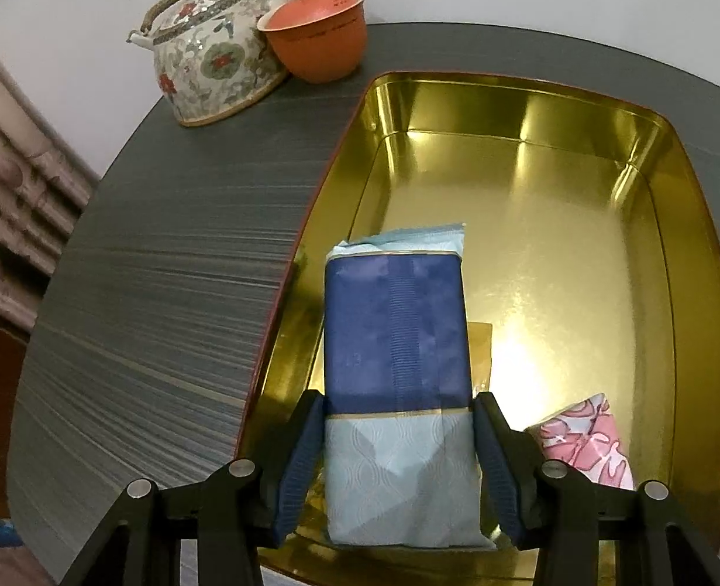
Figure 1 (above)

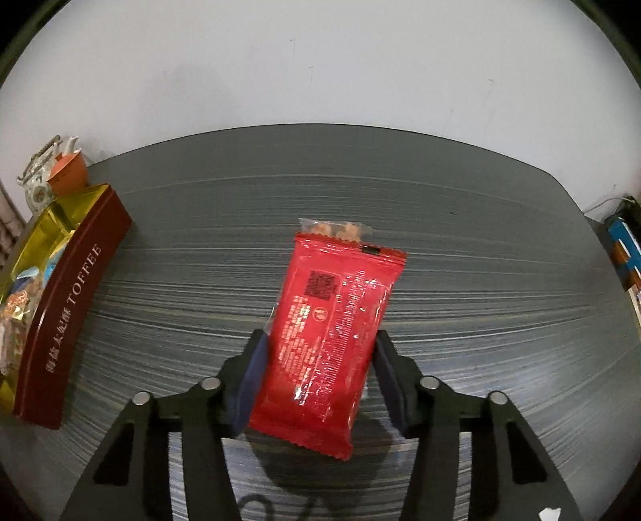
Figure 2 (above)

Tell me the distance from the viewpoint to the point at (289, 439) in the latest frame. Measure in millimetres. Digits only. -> 95
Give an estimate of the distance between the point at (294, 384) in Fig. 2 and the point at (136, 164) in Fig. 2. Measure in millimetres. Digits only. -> 398
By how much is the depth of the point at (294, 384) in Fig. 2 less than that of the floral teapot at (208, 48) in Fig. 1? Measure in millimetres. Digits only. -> 121
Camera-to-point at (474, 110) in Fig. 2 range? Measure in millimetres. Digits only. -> 269
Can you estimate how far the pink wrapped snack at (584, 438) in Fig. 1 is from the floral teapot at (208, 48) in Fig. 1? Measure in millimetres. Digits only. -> 342
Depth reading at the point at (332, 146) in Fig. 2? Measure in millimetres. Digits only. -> 276
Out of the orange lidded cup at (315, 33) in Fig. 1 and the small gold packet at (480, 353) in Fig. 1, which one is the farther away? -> orange lidded cup
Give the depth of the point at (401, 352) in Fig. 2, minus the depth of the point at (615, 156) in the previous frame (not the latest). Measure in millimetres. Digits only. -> -42
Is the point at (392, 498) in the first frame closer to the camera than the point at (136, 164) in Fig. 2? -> yes
